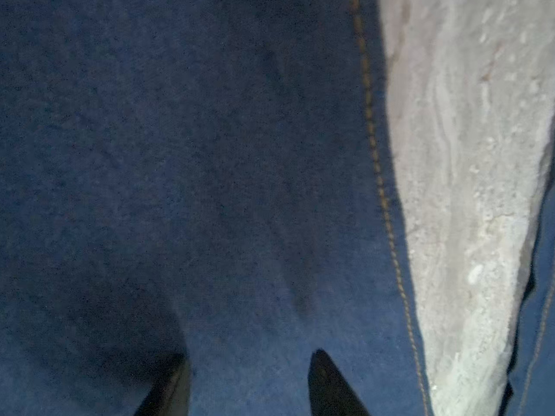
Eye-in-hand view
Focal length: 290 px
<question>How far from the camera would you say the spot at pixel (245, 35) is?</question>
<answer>7.1 cm</answer>
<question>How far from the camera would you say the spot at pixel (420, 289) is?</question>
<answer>14.2 cm</answer>
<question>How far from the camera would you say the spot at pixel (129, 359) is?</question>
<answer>8.3 cm</answer>
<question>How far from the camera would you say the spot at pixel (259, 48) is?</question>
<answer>7.4 cm</answer>
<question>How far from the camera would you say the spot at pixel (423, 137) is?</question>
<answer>11.1 cm</answer>
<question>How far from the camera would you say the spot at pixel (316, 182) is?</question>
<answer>9.5 cm</answer>
